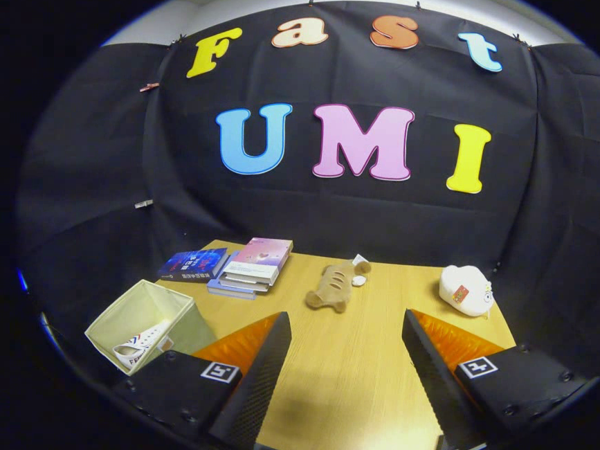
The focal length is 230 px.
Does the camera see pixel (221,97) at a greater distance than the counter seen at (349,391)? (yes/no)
yes

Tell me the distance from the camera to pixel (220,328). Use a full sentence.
The depth of pixel (220,328) is 523 millimetres.

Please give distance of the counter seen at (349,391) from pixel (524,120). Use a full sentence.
Measured in 3D, the distance from the counter seen at (349,391) to pixel (524,120) is 1247 millimetres.

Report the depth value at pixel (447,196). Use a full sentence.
Seen from the camera, pixel (447,196) lies at a depth of 723 millimetres.

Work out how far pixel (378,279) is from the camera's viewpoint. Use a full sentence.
The distance between the lens and pixel (378,279) is 683 millimetres.

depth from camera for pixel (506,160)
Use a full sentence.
The camera depth at pixel (506,160) is 595 millimetres.

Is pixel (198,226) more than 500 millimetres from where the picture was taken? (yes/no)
yes

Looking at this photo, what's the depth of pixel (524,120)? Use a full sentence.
In this image, the depth of pixel (524,120) is roughly 491 millimetres.

